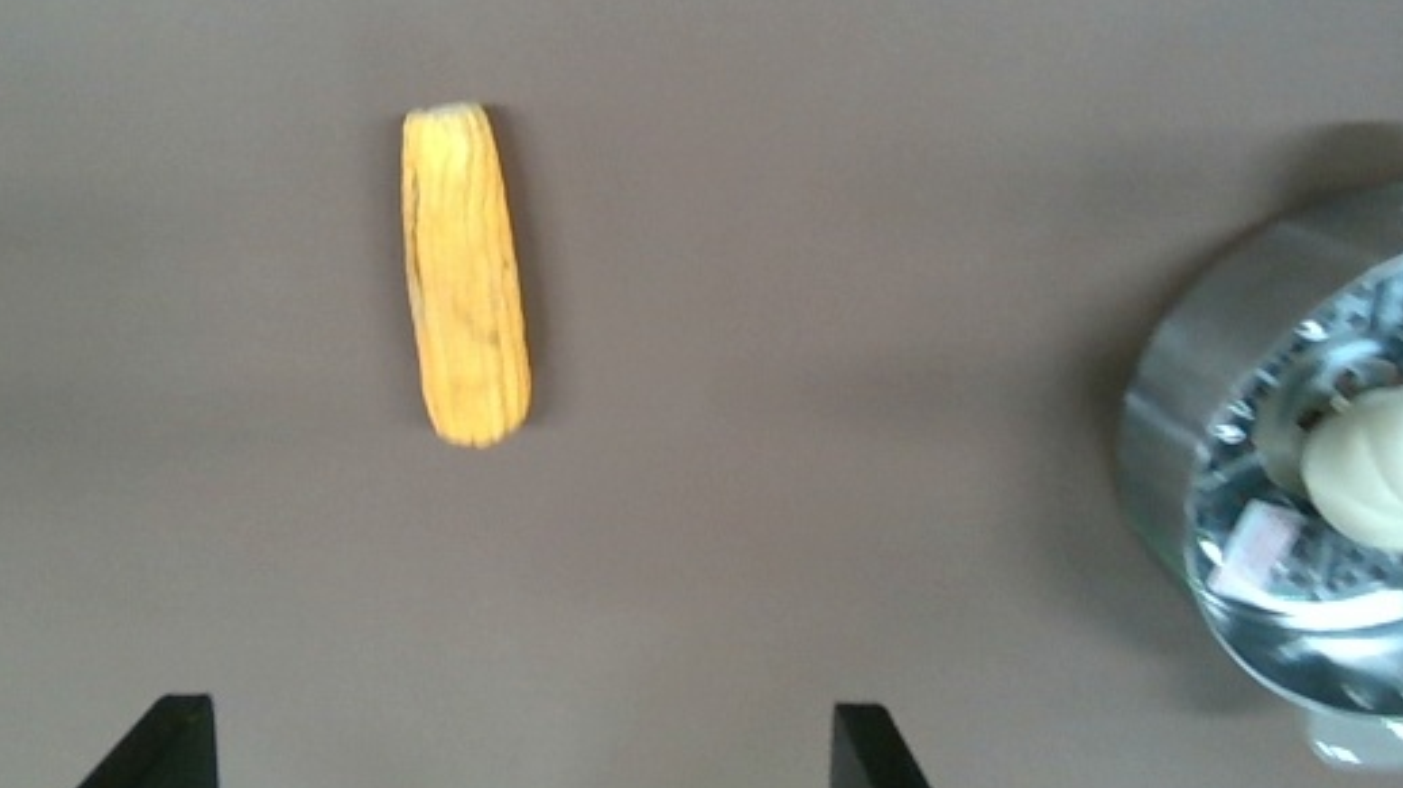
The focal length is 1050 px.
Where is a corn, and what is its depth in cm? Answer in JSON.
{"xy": [461, 274], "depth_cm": 45.7}
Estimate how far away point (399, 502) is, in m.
0.551
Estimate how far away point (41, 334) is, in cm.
52.9
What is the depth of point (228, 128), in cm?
48.7
